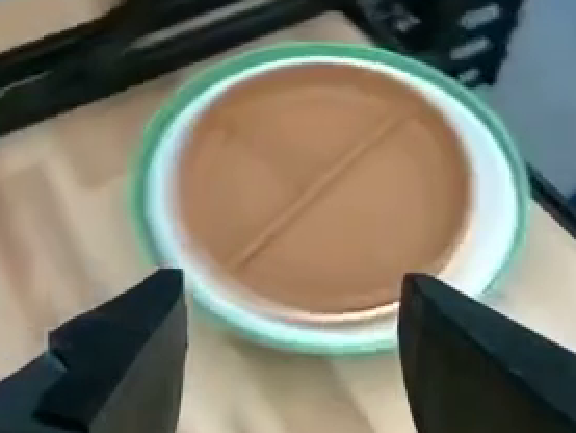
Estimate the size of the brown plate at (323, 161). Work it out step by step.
Real span ≈ 18.2 cm
Edges: (192, 127), (457, 245)
Apparent span = √((457 − 192)² + (245 − 127)²) = 290 px
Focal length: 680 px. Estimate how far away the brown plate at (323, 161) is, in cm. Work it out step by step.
Distance from the camera = focal length × real span ÷ apparent span = 680 × 18.2 ÷ 290 = 42.7 cm
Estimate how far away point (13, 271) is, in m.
0.448
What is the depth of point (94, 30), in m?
0.555
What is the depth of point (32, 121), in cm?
52.9
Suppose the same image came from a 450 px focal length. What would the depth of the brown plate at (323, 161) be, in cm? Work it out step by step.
Distance from the camera = focal length × real span ÷ apparent span = 450 × 18.2 ÷ 290 = 28.2 cm
